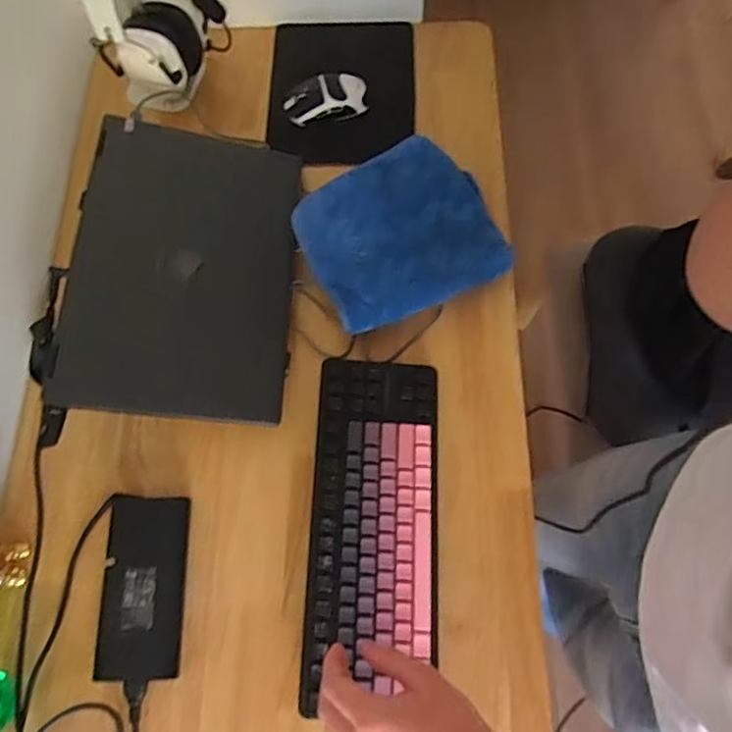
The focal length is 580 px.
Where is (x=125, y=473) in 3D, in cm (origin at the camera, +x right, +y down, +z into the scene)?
(-27.5, 12.3, 66.7)

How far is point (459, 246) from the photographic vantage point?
2.289 ft

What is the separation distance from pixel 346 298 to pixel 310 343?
0.236 ft

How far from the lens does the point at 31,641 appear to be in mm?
619

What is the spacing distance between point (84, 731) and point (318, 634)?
0.255m

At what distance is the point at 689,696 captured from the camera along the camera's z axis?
0.398 metres

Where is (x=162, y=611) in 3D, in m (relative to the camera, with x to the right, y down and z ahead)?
(-0.213, 0.257, 0.612)

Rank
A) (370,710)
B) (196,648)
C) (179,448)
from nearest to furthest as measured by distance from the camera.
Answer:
(370,710), (196,648), (179,448)

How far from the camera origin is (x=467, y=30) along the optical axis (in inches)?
34.59

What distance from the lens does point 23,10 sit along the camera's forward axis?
32.04 inches

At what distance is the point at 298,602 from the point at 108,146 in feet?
1.893

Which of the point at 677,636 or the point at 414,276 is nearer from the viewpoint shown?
the point at 677,636

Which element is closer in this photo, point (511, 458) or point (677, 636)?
point (677, 636)

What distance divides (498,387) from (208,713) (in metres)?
0.468

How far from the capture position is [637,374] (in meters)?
0.922

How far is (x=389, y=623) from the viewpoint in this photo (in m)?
0.581

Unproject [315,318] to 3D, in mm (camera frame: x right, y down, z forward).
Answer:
(-62, -58, 717)

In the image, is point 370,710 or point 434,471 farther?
point 434,471

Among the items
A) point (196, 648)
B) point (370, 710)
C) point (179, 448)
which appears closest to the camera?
point (370, 710)

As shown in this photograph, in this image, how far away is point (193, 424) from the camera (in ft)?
2.202

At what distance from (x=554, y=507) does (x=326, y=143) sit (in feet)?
1.895

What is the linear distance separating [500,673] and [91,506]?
0.477m

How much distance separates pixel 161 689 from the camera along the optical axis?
59.5 centimetres
